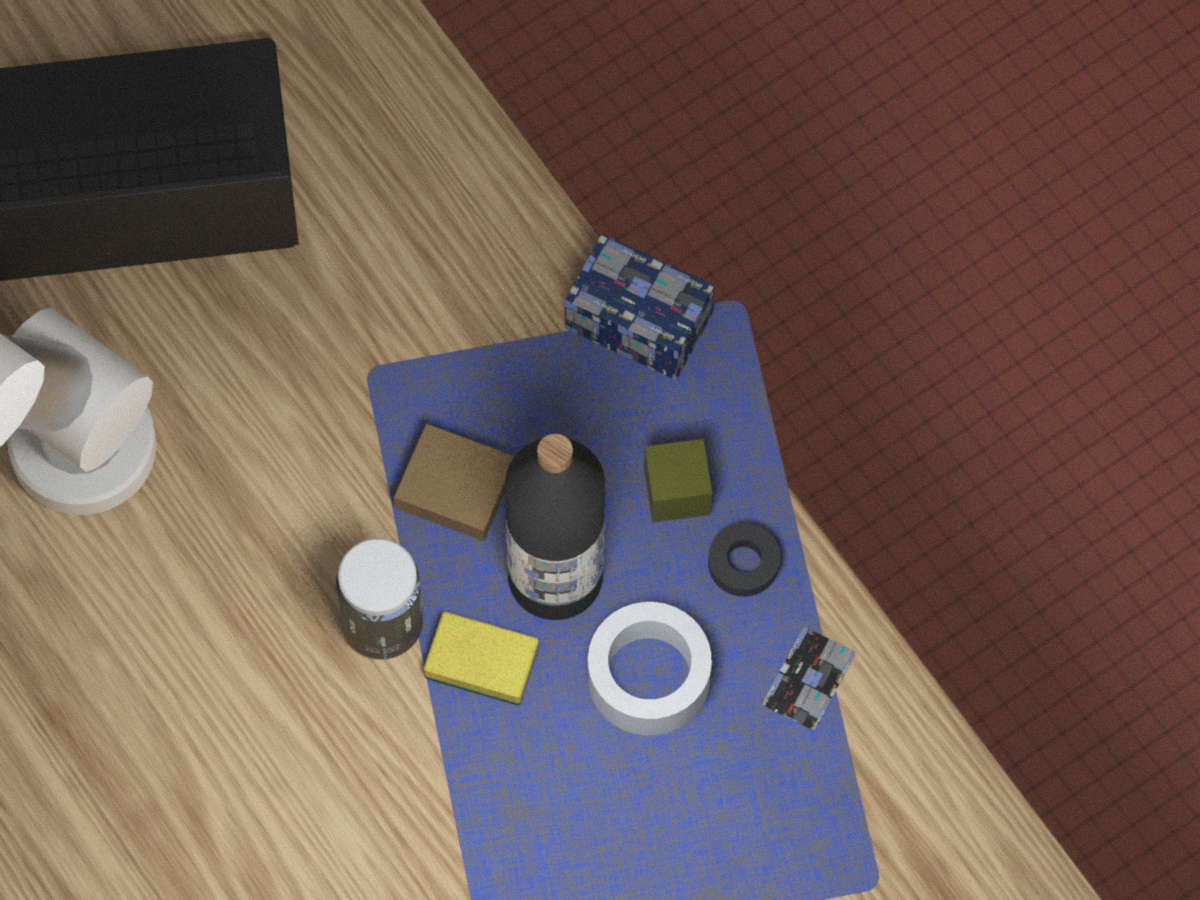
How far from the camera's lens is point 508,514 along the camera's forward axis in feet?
13.243

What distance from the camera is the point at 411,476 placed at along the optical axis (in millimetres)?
4228

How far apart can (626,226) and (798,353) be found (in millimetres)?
241

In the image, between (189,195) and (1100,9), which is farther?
(1100,9)

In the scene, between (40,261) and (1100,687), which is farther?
(1100,687)

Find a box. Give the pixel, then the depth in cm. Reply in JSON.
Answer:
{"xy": [453, 482], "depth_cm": 422.6}

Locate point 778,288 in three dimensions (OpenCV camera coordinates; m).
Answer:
(0.196, -0.177, 5.015)

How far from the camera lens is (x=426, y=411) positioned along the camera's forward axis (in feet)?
14.054

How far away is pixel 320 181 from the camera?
4.372 m

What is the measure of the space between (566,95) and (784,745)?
1166mm

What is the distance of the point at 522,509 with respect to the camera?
399.0cm

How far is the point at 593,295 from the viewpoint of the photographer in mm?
4254

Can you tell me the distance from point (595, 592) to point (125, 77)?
2.283 feet

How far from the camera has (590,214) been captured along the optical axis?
504.6cm

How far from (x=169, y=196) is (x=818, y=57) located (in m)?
1.175

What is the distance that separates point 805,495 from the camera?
4924 millimetres

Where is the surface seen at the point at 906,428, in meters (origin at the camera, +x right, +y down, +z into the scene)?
(0.332, -0.023, 4.954)

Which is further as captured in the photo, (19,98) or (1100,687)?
(1100,687)
